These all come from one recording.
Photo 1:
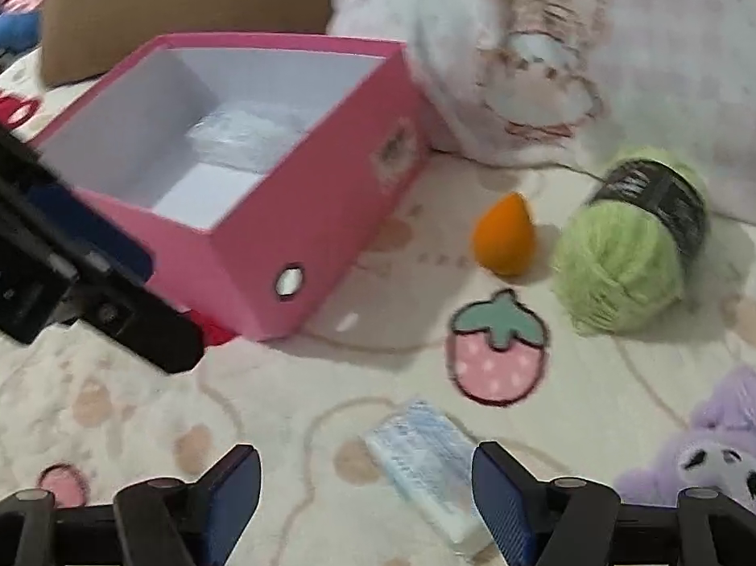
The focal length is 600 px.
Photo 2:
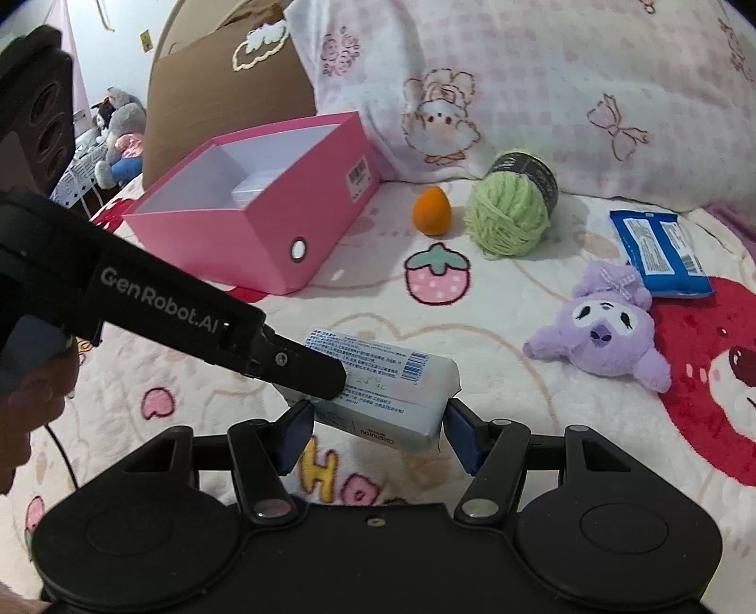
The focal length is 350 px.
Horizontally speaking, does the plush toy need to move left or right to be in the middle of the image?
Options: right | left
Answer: left
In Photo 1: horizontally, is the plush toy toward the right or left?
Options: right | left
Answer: right
